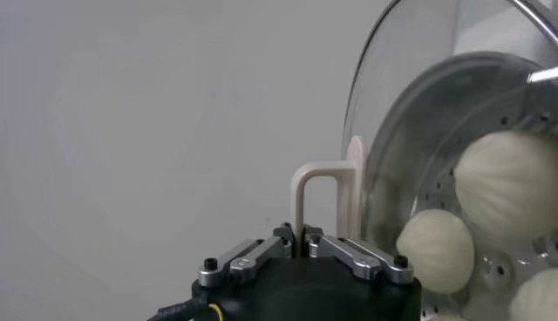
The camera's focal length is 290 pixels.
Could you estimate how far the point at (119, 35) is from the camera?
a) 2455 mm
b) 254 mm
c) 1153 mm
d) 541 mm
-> d) 541 mm
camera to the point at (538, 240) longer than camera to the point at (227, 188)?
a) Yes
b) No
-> b) No
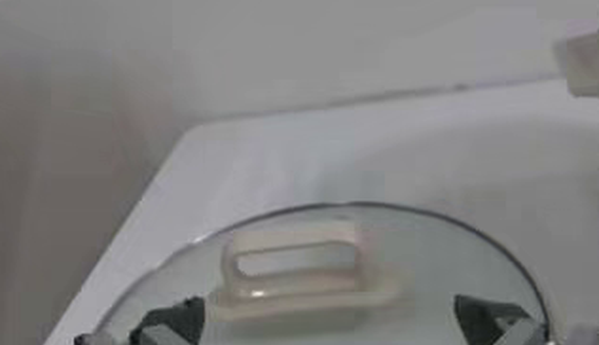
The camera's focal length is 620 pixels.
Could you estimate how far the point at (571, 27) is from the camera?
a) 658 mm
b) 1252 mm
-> a) 658 mm
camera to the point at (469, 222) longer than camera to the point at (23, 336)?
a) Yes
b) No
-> b) No
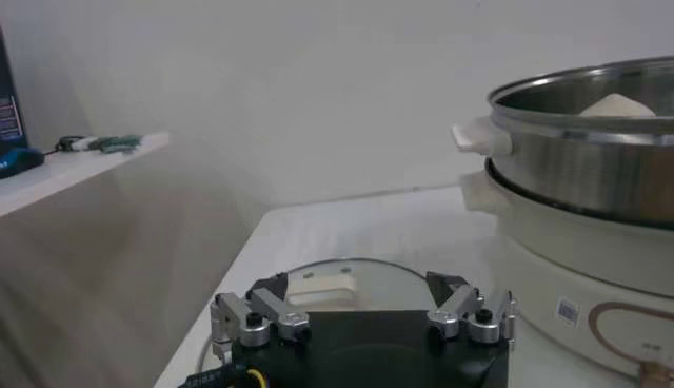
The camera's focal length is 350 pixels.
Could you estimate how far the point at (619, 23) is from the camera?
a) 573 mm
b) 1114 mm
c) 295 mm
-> a) 573 mm
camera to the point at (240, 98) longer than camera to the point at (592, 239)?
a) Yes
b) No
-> a) Yes
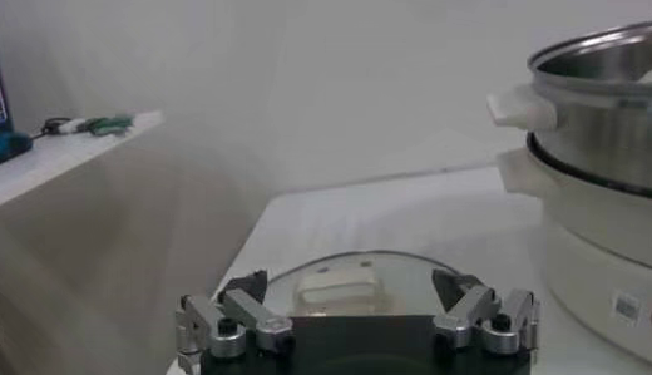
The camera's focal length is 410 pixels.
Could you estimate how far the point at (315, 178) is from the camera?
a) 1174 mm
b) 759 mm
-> b) 759 mm
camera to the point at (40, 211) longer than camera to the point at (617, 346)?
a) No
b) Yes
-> b) Yes
